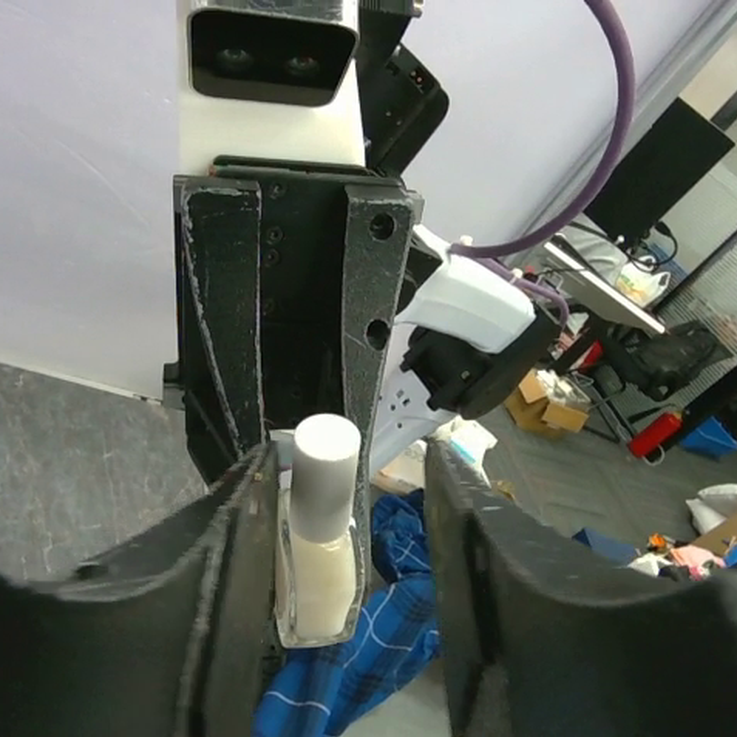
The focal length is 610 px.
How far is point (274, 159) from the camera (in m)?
0.190
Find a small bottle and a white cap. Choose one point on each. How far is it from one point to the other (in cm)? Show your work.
Small bottle: pixel (320, 564), depth: about 15.4 cm
White cap: pixel (326, 439), depth: about 13.9 cm
Offset in the image plane: about 3.4 cm
Depth offset = 15.4 - 13.9 = 1.5 cm
Straight-line distance = sqrt(offset in the image plane^2 + depth offset^2) = sqrt(3.4^2 + 1.5^2) = 3.7 cm
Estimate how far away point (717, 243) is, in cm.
416.6
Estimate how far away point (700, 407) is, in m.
4.205
